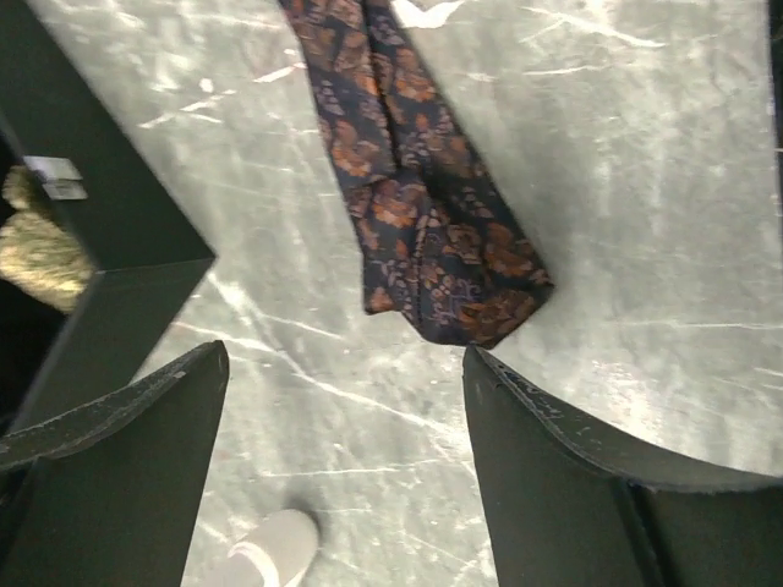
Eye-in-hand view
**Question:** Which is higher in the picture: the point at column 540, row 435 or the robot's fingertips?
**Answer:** the robot's fingertips

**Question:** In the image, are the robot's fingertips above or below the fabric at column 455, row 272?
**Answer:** below

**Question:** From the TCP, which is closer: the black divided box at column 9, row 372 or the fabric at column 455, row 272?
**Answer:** fabric

